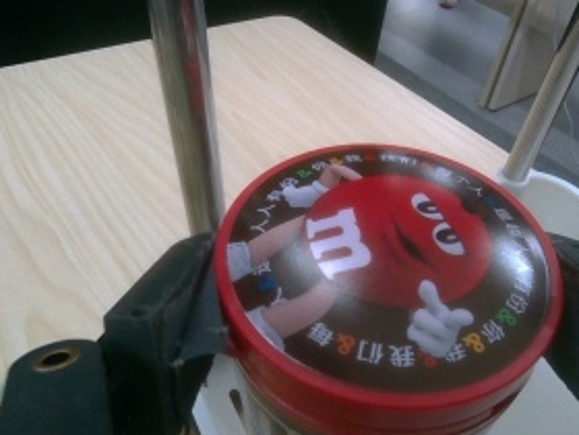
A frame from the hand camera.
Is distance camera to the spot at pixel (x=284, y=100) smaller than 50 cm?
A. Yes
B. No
A
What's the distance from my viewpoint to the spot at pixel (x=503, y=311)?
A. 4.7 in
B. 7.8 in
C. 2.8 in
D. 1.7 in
C
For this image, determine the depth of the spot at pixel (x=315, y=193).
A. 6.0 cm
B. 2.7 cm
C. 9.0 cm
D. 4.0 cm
C
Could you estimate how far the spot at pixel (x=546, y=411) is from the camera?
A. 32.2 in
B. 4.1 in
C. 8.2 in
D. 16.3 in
C
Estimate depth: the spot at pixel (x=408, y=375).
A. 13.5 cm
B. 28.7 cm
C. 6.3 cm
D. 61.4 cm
C
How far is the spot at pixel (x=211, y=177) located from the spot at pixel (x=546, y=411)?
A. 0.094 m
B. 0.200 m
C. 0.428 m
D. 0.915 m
B
